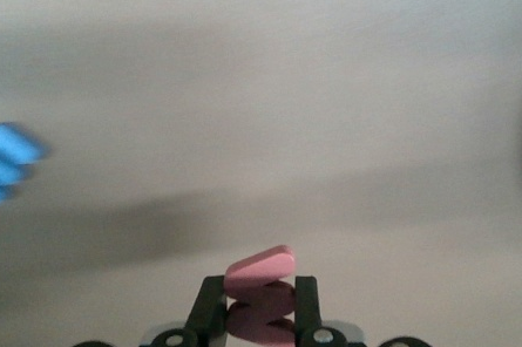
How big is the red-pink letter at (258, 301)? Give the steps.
True span ~ 3.1 cm
Edges: (258, 343), (260, 253)
Span in pixels = sqrt((260 - 258)**2 + (343 - 253)**2) = 90 px
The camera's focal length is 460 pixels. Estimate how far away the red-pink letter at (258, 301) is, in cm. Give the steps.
Depth = focal length * true span / span in pixels = 460 * 3.1 / 90 = 15.8 cm
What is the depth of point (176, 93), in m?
0.219
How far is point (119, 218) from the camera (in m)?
0.232
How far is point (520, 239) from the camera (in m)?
0.266
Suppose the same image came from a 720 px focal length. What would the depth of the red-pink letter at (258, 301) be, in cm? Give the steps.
Depth = focal length * true span / span in pixels = 720 * 3.1 / 90 = 24.8 cm
